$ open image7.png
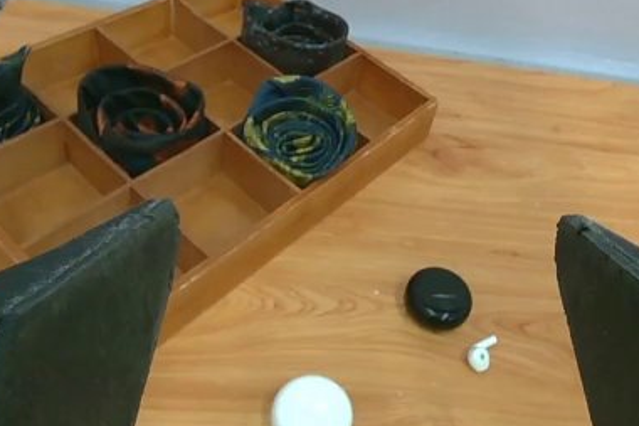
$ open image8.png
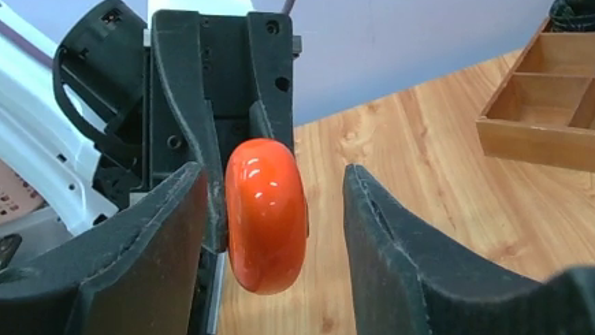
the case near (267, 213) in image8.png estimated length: 5 centimetres
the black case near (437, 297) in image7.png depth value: 47 centimetres
